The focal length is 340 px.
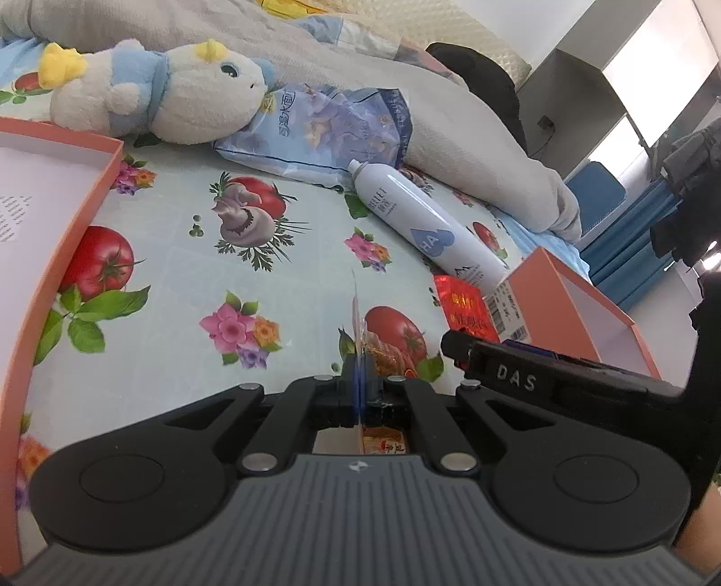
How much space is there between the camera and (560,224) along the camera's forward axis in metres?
0.88

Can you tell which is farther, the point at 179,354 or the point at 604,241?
the point at 604,241

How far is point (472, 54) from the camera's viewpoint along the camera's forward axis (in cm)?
100.1

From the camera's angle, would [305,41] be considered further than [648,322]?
No

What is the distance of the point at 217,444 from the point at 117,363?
14.0 cm

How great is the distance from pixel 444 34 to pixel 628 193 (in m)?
1.66

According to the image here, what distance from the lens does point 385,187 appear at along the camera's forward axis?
1.251 ft

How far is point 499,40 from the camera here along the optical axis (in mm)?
1450

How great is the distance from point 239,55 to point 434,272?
1.096ft

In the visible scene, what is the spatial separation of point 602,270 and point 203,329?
103.43 inches

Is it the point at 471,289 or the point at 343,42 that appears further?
the point at 343,42

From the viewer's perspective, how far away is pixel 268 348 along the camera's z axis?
0.726 ft

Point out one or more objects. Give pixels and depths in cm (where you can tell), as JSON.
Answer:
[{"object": "plush toy", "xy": [171, 99], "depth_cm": 23.3}, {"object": "blue tissue pack", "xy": [325, 131], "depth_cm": 37.7}, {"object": "clear snack packet", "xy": [357, 316]}, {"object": "tea packet", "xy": [464, 307], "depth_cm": 25.3}]

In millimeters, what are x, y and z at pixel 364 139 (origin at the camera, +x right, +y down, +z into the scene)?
(5, -177, 390)

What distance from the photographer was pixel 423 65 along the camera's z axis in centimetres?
79.3

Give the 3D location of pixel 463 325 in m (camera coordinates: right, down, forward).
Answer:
(0.075, 0.031, 0.237)

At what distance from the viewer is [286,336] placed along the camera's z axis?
235 millimetres

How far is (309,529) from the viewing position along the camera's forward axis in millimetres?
42
